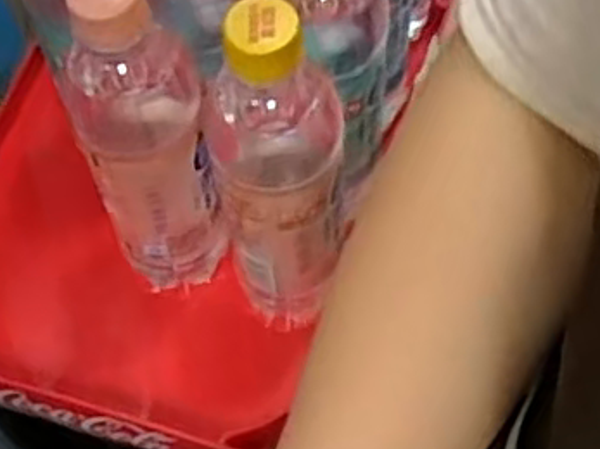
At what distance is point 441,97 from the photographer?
320 mm

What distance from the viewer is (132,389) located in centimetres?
54.1

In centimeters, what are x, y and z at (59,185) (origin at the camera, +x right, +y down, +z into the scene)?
(-14.8, -2.3, 63.8)

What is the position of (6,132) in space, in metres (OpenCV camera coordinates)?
(-0.173, -0.053, 0.614)

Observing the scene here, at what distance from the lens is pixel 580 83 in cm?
28.4

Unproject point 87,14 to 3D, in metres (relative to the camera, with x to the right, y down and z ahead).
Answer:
(-0.082, -0.080, 0.406)

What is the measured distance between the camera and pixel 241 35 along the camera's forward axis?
39.6cm

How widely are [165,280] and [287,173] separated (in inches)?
5.71

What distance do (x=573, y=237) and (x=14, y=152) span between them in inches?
15.71

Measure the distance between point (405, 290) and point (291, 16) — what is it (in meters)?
0.130

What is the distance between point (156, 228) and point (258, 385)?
0.343 ft

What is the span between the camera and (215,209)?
530 mm

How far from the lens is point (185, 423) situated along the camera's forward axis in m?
0.529

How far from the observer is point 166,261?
546 millimetres

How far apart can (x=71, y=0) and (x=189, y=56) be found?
0.079 meters

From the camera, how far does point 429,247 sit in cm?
31.3

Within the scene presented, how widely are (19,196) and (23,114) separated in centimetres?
4.9

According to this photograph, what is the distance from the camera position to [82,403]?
1.744 ft

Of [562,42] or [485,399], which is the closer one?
[562,42]

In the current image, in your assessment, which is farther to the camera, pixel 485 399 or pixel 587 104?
pixel 485 399
